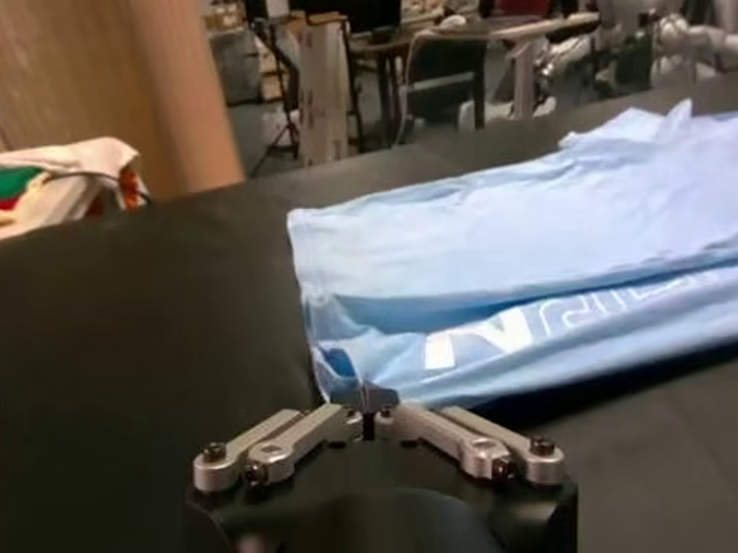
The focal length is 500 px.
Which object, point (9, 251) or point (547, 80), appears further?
point (547, 80)

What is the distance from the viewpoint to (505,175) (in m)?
0.48

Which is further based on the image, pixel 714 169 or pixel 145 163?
pixel 145 163

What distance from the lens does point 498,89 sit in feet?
10.24

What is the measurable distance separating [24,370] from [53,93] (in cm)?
152.5

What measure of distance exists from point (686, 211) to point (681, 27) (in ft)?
4.79

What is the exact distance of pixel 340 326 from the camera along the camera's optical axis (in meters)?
0.30

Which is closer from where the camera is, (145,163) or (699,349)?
(699,349)

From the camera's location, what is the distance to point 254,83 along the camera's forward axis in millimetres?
5474

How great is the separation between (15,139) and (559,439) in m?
1.78

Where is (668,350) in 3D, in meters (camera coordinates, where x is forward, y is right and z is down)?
(0.280, 0.165, 0.041)

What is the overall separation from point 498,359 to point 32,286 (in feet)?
1.42

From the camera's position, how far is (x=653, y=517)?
0.652 feet

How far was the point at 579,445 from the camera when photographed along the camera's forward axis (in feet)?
0.76

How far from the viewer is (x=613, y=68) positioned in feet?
6.44

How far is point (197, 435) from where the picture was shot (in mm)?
266

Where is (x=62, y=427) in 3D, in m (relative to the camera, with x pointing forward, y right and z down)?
(0.284, -0.184, 0.090)

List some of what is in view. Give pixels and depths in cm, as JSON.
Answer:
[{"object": "shirt", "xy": [568, 241], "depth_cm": 37.6}]
